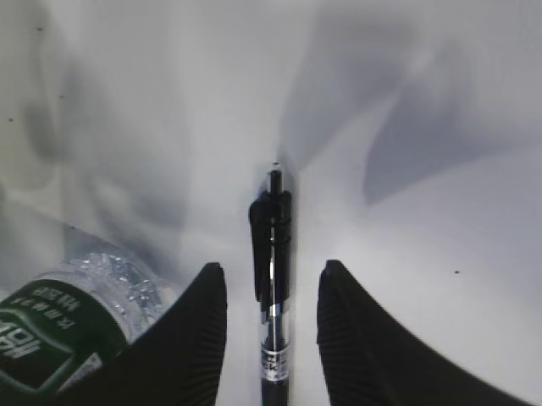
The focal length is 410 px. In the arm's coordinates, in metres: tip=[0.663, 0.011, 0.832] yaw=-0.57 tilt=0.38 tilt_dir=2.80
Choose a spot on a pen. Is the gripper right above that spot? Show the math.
Pen: pixel (272, 224)
Where the gripper would land: (302, 211)
Offset right in the image ~ -0.008 m
Offset up in the image ~ -0.002 m
Image right, in the arm's axes = (cos(yaw), sin(yaw)) = (cos(-0.57), sin(-0.57)) = (0.842, -0.540)
Image up, in the arm's axes = (-sin(yaw), cos(yaw)) = (0.540, 0.842)
Move = offset right * image right + offset up * image up = -0.008 * (0.842, -0.540) + (-0.002) * (0.540, 0.842) = (-0.008, 0.003) m
Goal = tip + move = (0.663, 0.011) + (-0.008, 0.003) = (0.655, 0.014) m
Distance to move = sqrt((-0.008)**2 + 0.003**2) = 0.009 m
Lined up (within 0.02 m)? 0.009 < 0.02, so yes
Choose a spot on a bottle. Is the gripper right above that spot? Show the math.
Bottle: pixel (59, 330)
Where the gripper would land: (302, 211)
Offset right in the image ~ -0.073 m
Offset up in the image ~ -0.035 m
Image right, in the arm's axes = (cos(yaw), sin(yaw)) = (cos(-0.57), sin(-0.57)) = (0.842, -0.540)
Image up, in the arm's axes = (-sin(yaw), cos(yaw)) = (0.540, 0.842)
Move = offset right * image right + offset up * image up = -0.073 * (0.842, -0.540) + (-0.035) * (0.540, 0.842) = (-0.080, 0.010) m
Goal = tip + move = (0.663, 0.011) + (-0.080, 0.010) = (0.583, 0.021) m
Distance to move = sqrt((-0.080)**2 + 0.010**2) = 0.081 m
Lined up (within 0.02 m)? 0.081 >= 0.02, so no
